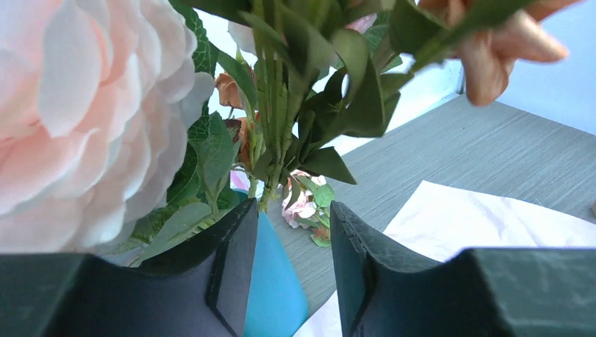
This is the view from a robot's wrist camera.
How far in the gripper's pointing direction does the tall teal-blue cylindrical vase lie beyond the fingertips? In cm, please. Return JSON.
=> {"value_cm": 1.9}
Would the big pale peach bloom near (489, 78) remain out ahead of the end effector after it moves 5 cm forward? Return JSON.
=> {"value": false}
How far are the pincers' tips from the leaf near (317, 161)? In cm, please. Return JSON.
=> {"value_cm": 2.6}
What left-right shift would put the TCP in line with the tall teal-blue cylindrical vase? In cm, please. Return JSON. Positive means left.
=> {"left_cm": 1.8}
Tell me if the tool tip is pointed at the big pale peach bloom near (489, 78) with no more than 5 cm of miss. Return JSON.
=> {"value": false}
